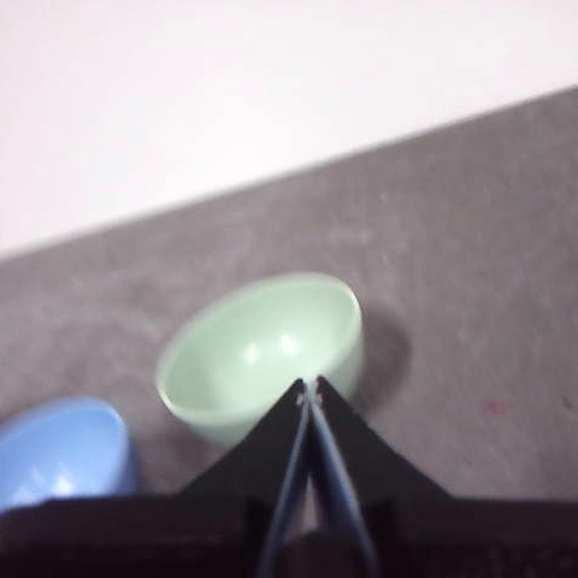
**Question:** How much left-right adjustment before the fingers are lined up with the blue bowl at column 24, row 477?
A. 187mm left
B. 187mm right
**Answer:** A

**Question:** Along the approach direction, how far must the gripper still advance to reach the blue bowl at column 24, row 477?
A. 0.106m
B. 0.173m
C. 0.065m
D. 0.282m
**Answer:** B

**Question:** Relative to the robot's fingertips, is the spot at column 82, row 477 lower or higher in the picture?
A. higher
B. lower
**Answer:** B

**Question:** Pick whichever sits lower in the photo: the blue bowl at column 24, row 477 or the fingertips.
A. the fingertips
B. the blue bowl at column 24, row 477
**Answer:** B

